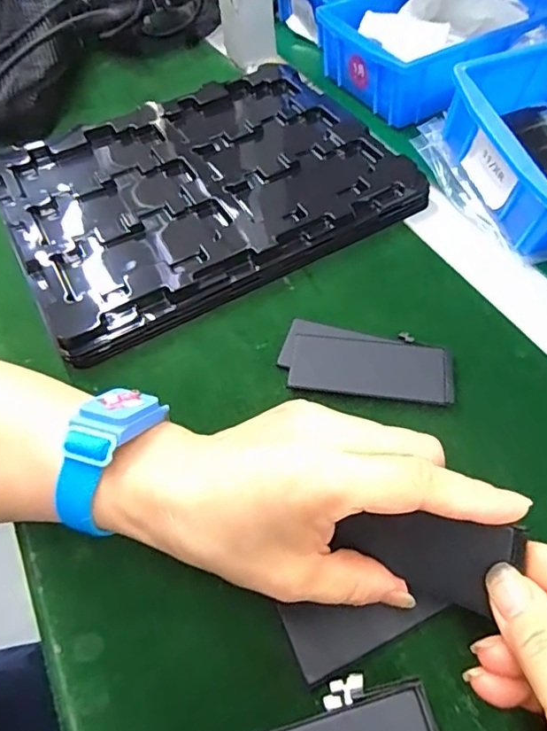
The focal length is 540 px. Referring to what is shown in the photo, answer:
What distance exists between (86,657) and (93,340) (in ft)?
0.533

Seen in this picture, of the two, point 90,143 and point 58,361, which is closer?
point 58,361

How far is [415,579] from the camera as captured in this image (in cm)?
23.1

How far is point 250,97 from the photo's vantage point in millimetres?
472

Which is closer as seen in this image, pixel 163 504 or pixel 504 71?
pixel 163 504

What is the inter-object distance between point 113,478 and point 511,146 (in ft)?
0.977

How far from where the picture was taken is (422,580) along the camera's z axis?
0.231 meters

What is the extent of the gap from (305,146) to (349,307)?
0.152 m

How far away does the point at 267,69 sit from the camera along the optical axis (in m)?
0.473

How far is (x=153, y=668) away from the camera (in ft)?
0.802

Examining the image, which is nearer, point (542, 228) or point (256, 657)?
point (256, 657)

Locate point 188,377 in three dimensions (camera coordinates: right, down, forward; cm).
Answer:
(-5.0, 0.6, 32.7)

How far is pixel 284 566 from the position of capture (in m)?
0.215

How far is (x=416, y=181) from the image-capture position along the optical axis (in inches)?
14.81

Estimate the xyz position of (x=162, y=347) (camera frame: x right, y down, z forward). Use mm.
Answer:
(-69, -12, 341)

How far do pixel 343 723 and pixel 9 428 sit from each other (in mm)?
185

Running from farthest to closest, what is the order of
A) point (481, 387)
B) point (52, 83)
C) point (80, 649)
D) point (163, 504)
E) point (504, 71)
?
point (52, 83), point (504, 71), point (481, 387), point (80, 649), point (163, 504)

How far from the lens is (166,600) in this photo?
0.840 ft

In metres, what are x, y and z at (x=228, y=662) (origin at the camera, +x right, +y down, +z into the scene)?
(-0.018, 0.125, 0.243)

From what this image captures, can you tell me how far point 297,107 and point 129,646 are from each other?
1.325 feet

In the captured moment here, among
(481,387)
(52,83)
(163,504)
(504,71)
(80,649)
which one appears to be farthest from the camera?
(52,83)

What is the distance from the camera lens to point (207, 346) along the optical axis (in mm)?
340

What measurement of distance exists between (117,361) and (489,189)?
279mm
